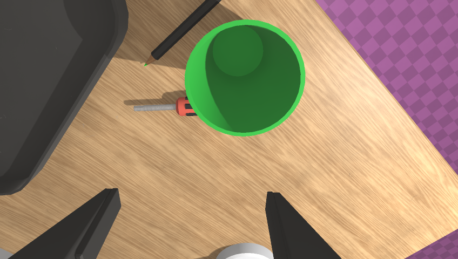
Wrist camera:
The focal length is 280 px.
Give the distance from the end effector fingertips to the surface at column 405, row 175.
13.3 inches
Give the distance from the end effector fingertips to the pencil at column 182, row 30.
7.6 inches
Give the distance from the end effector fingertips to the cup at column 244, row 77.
7.5 inches
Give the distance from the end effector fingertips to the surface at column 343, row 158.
10.8 inches
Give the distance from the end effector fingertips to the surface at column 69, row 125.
10.2 inches
